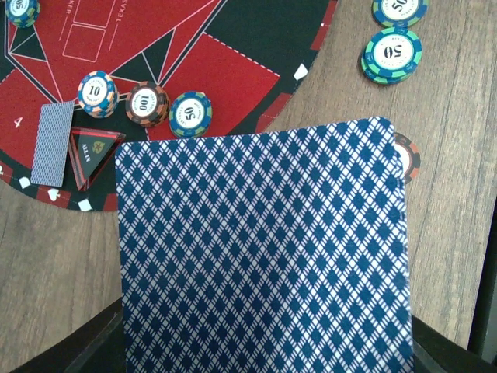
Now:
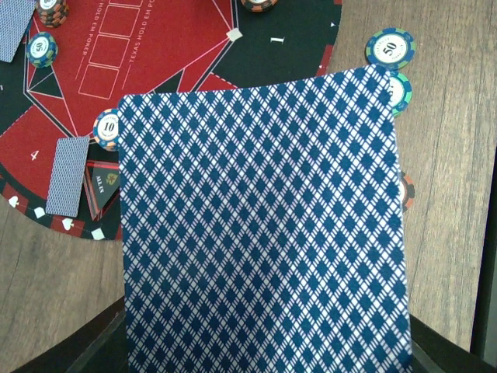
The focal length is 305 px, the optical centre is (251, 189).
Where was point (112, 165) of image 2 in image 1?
[99, 132]
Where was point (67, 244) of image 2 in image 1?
[53, 215]
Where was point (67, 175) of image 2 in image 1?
[52, 143]
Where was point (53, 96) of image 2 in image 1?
[36, 59]
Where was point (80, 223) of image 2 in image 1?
[66, 194]
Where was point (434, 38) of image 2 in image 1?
out of view
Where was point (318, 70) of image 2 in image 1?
[320, 29]
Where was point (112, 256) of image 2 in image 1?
[100, 228]
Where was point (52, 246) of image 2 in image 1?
[38, 218]
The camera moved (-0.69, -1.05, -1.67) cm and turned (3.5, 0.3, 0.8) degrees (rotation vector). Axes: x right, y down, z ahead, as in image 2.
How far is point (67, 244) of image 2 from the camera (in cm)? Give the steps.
Same point in image 1: (53, 215)
Lens distortion: small
Corrected for the turn = (53, 215) rotated by (-3.5, -0.3, -0.8) degrees = (50, 237)
Shift in x = 50 - 67 = -17 px
Pixels from centre = 50 - 251 = -201 px
Depth = (focal length * move right - pixels from centre * move ahead) / shift = (305 * (-0.69) - (-201) * (-1.67)) / (-17) = (-210.45 - 335.67) / (-17) = -546.12 / (-17) = 32.1 cm
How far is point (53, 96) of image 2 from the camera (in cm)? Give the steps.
Same point in image 1: (36, 59)
Lens distortion: small
Corrected for the turn = (36, 59) rotated by (-3.5, -0.3, -0.8) degrees = (37, 83)
Shift in x = 37 - 53 = -16 px
Pixels from centre = 37 - 251 = -214 px
Depth = (focal length * move right - pixels from centre * move ahead) / shift = (305 * (-0.69) - (-214) * (-1.67)) / (-16) = (-210.45 - 357.38) / (-16) = -567.83 / (-16) = 35.5 cm
